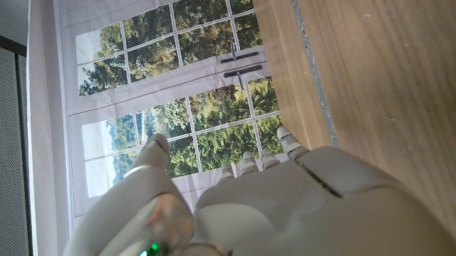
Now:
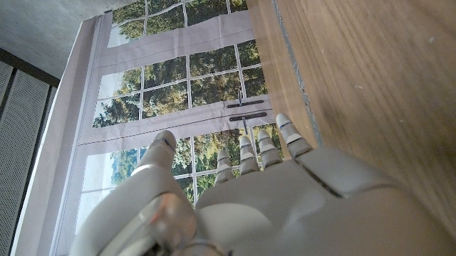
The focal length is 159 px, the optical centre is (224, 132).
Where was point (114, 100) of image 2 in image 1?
[96, 64]
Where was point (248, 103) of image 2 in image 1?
[242, 56]
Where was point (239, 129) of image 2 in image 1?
[235, 85]
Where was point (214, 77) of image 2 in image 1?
[204, 28]
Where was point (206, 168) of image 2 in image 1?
[205, 127]
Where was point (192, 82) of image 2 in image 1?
[179, 36]
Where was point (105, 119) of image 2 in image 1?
[91, 86]
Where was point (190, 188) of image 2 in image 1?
[191, 147]
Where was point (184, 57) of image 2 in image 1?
[167, 7]
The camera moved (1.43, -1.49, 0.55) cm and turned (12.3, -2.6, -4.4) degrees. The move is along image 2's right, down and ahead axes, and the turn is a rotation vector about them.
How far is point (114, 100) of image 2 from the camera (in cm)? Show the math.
Same point in image 1: (96, 64)
Lens distortion: small, but non-square pixels can throw off triangulation
Depth ≈ 64.2 cm
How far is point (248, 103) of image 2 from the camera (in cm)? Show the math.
Same point in image 1: (242, 56)
Lens distortion: small, but non-square pixels can throw off triangulation
Depth ≈ 54.5 cm
